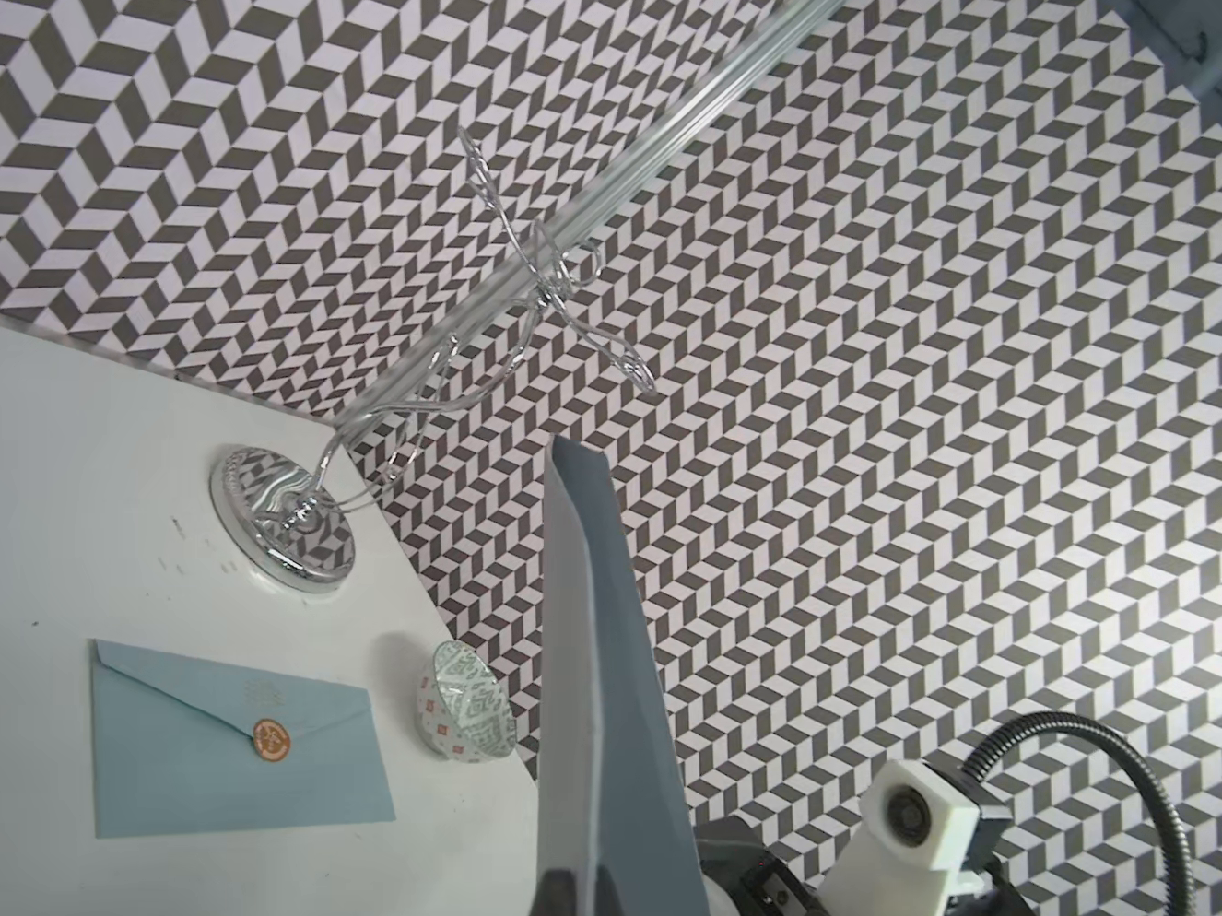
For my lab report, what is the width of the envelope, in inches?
Best guess: 4.2 inches.
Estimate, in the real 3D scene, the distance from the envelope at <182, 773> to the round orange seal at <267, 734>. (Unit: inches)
Around 2.8 inches, point to point.
